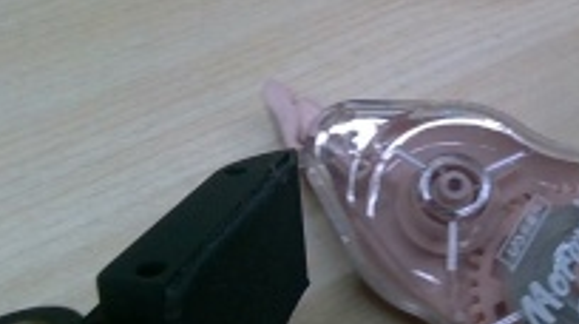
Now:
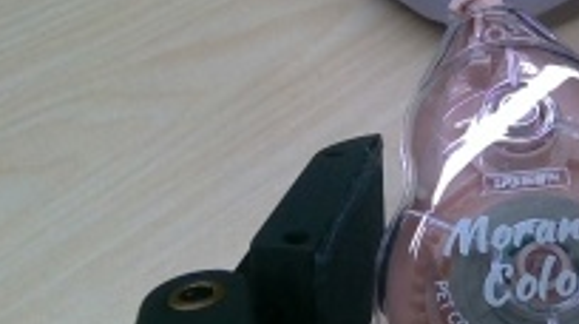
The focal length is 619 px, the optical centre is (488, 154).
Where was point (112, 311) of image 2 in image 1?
out of view
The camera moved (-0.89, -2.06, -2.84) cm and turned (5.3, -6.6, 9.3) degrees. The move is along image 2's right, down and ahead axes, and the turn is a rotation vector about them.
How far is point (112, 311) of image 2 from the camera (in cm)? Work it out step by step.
Same point in image 1: out of view, so can't triangulate
Depth ≈ 15.7 cm
